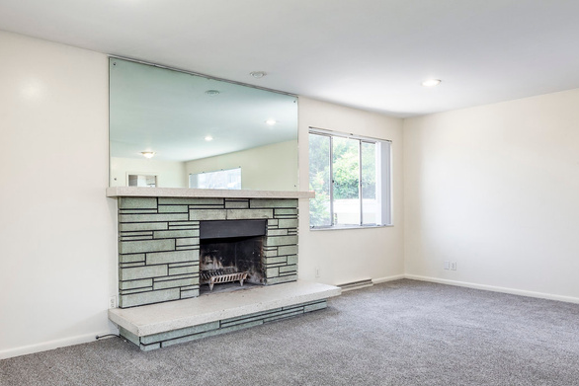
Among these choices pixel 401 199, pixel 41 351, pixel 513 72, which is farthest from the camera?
pixel 401 199

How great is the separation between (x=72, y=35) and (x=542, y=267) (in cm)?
542

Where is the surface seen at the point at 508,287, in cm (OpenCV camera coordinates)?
(257, 114, 554)

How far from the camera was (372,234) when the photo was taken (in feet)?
19.7

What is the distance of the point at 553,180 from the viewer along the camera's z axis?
5.21m

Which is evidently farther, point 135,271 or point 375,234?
point 375,234

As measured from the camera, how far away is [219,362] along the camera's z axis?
9.38ft

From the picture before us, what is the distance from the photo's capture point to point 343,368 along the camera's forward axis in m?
2.87

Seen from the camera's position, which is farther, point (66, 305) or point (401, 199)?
point (401, 199)

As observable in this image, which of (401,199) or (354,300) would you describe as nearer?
(354,300)

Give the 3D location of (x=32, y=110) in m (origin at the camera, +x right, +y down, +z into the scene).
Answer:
(-1.94, -0.62, 2.92)

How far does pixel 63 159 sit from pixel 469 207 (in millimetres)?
4913

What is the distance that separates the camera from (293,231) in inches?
192

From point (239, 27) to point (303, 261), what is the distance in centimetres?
290

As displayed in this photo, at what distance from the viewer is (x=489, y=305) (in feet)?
15.9

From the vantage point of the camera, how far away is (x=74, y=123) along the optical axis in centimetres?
314

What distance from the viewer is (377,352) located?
3.21 meters

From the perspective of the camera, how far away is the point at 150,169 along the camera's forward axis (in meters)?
3.54

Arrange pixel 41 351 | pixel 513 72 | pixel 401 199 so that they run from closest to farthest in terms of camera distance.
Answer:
pixel 41 351 → pixel 513 72 → pixel 401 199

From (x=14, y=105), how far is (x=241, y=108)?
219 cm

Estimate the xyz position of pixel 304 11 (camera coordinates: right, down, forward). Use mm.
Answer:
(76, -1192, 2817)

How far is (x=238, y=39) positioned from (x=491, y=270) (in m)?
4.32

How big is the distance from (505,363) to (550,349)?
583 millimetres
